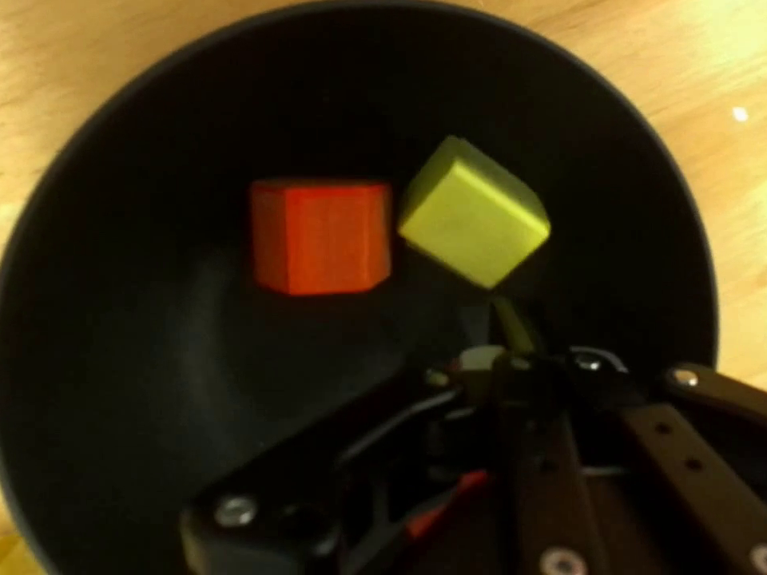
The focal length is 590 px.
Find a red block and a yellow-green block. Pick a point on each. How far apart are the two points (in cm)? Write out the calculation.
Red block: at (320, 220), depth: about 14.8 cm
Yellow-green block: at (473, 224), depth: about 15.8 cm
Gap across the image: about 3.9 cm
Depth gap = 15.8 - 14.8 = 1.0 cm
Straight-line distance = sqrt(gap across the image^2 + depth gap^2) = sqrt(3.9^2 + 1.0^2) = 4.0 cm
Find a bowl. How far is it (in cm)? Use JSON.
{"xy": [160, 366], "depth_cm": 17.0}
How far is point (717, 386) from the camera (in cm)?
11.7
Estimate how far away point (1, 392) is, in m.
0.119
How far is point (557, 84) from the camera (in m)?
0.142
